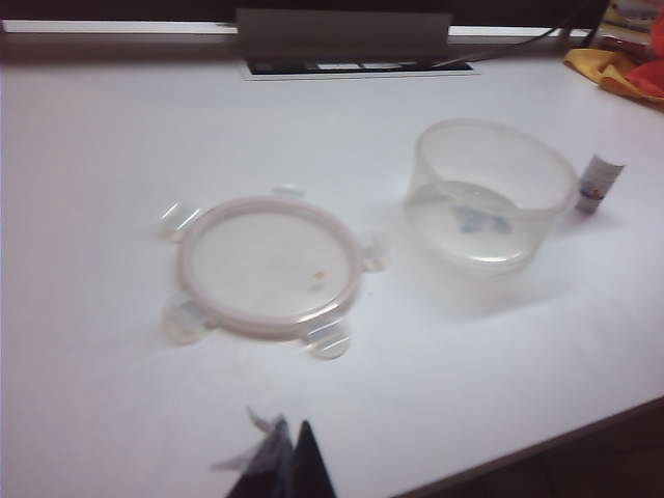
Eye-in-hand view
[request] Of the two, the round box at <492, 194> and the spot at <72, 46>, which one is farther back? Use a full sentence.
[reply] Depth comparison of the round box at <492, 194> and the spot at <72, 46>: the farther is the spot at <72, 46>.
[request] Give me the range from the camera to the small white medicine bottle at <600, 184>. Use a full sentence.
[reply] From the lens, the small white medicine bottle at <600, 184> is about 20 in away.
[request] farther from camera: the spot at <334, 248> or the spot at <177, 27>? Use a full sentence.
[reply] Of the spot at <334, 248> and the spot at <177, 27>, the one with the larger depth is the spot at <177, 27>.
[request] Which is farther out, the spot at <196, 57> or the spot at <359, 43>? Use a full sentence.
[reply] Between the spot at <196, 57> and the spot at <359, 43>, the more distant from the lens is the spot at <359, 43>.
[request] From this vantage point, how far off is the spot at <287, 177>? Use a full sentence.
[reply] From the look of it, the spot at <287, 177> is 20 in from the camera.
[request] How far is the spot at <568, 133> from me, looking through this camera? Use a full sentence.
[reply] The depth of the spot at <568, 133> is 26 in.
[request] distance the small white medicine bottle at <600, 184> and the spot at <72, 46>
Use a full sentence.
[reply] A string stretched from the small white medicine bottle at <600, 184> to the spot at <72, 46> would measure 27 in.
